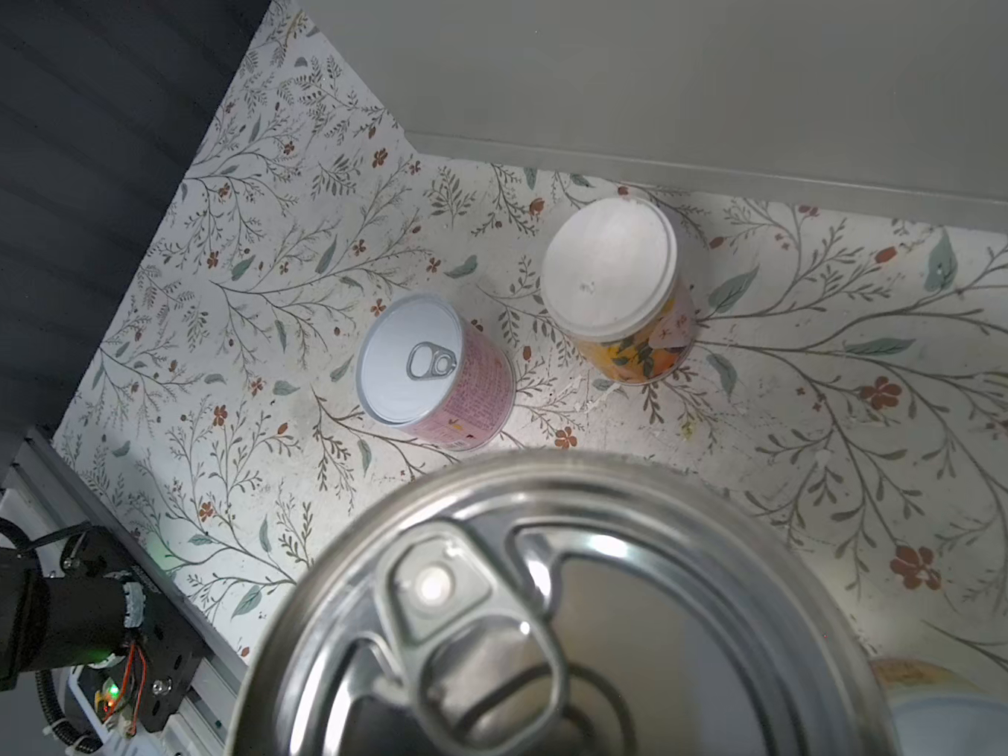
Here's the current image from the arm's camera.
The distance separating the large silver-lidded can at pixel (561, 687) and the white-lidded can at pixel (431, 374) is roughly 228 millimetres.
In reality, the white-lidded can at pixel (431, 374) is 94 millimetres wide.
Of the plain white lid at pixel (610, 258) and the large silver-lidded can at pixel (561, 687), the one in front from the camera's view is the large silver-lidded can.
